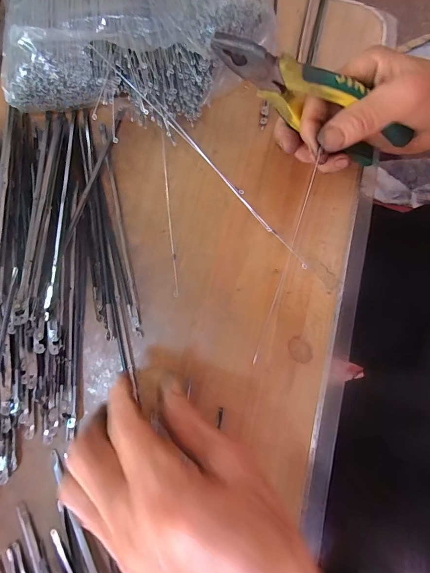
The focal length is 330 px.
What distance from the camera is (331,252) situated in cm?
28.4

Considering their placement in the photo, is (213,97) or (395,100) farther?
(213,97)

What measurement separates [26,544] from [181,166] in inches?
11.99

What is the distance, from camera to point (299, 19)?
0.316m

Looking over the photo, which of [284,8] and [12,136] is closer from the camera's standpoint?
[12,136]

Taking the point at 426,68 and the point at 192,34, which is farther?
the point at 192,34

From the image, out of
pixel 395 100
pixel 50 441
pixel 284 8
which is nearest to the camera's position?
pixel 395 100

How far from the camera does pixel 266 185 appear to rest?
0.285 m

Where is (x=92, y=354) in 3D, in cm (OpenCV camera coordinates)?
(-9.8, 5.0, 26.8)

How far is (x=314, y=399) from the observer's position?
28.3cm

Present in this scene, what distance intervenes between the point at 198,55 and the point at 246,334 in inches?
8.90

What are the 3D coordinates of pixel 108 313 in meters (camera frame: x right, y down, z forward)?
(-0.086, 0.018, 0.263)

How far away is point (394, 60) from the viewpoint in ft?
0.681

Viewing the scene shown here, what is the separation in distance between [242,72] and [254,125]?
0.076 meters

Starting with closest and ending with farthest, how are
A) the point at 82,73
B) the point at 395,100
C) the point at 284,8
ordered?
1. the point at 395,100
2. the point at 82,73
3. the point at 284,8

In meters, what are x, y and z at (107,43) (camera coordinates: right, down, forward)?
(-0.084, -0.188, 0.224)

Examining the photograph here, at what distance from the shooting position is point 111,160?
27.6 centimetres

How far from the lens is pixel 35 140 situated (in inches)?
10.57

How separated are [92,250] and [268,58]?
19.5 centimetres

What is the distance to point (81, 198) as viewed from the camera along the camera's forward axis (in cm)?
26.8

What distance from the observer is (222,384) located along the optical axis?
0.904ft

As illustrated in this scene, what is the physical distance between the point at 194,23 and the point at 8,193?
0.662 feet

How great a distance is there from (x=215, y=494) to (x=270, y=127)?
26.5cm
